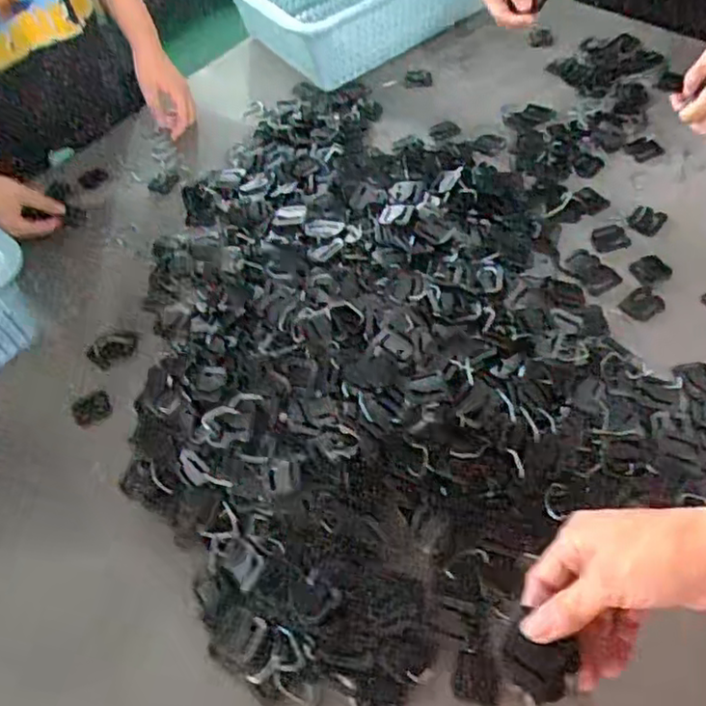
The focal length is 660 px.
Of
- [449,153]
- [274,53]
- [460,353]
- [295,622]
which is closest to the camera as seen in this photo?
[295,622]

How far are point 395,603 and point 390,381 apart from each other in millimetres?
196

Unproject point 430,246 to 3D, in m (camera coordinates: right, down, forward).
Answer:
(0.083, -0.114, 0.706)

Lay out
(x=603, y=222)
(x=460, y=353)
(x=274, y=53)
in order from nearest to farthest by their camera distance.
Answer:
(x=460, y=353) < (x=603, y=222) < (x=274, y=53)

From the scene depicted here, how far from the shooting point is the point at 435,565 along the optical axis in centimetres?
56.4

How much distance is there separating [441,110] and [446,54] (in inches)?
6.12

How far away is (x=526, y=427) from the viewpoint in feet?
1.972

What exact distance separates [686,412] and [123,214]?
2.360ft

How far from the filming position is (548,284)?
0.710 meters

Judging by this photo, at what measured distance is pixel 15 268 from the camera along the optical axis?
0.727 metres

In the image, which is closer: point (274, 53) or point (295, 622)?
point (295, 622)

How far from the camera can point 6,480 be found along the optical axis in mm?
670

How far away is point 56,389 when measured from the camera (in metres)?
0.732

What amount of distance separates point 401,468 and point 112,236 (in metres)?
0.518

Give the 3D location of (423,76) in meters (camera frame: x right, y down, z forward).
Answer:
(0.104, -0.404, 0.962)

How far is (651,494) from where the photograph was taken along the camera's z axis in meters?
0.574

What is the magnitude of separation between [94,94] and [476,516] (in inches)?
29.09

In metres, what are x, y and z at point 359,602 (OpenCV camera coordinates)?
(0.005, 0.209, 0.551)

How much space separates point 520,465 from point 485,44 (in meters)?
0.718

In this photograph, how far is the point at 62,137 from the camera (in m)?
0.873

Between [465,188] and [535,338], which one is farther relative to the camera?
[465,188]

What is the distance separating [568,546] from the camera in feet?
1.199

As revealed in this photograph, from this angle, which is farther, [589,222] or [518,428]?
[589,222]
